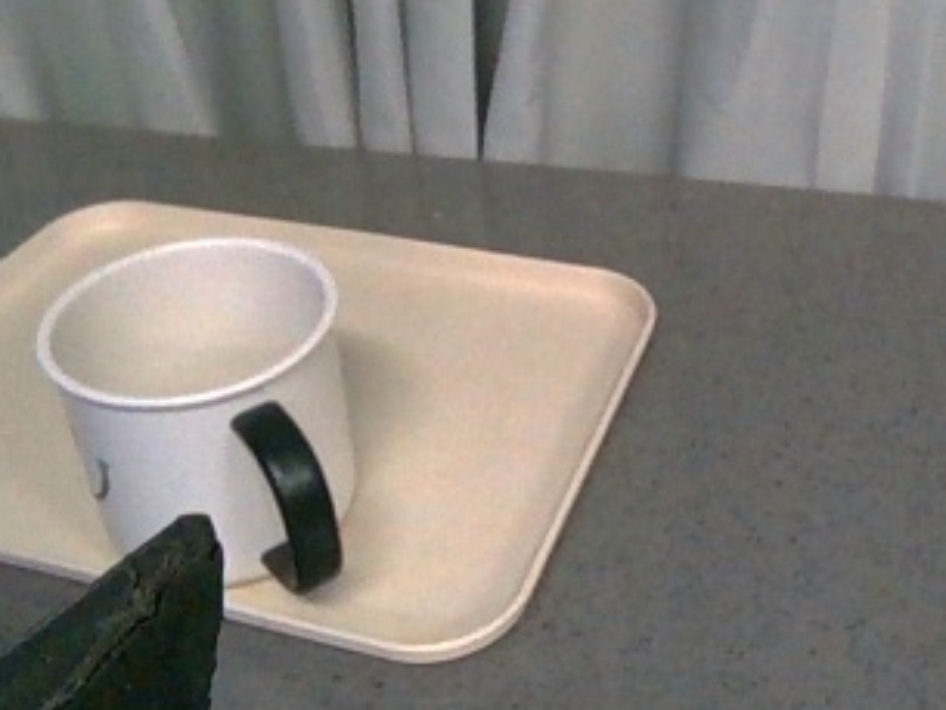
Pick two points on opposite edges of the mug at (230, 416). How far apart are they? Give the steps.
Physical span ≈ 8.4 cm
Endpoints: (71, 433), (346, 405)
Apparent span = sqrt((346 - 71)^2 + (433 - 405)^2) = 276 px
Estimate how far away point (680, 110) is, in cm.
64.9
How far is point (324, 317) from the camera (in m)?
0.396
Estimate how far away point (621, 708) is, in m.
0.373
